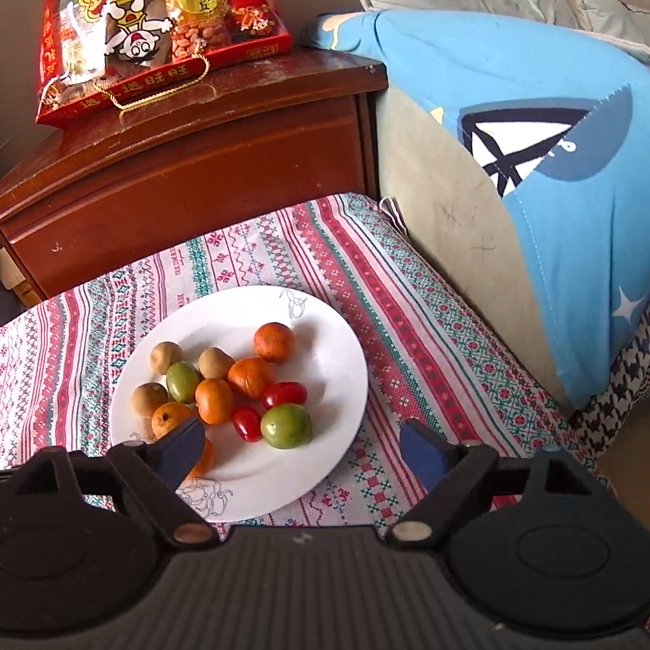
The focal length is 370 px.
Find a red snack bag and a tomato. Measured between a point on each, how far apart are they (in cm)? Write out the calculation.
Red snack bag: pixel (147, 55), depth ~ 37.3 cm
Tomato: pixel (247, 424), depth ~ 24.4 cm
Difference in the image plane ~ 48.1 cm
Depth difference = 37.3 - 24.4 = 12.9 cm
Distance = sqrt(difference in the image plane**2 + depth difference**2) = sqrt(48.1**2 + 12.9**2) = 49.8 cm
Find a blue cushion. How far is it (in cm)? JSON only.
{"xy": [582, 200], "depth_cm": 14.0}
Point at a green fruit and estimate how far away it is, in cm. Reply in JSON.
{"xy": [286, 426], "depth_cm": 22.6}
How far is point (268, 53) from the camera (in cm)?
41.9
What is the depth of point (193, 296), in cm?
36.2
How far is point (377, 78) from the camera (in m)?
0.301
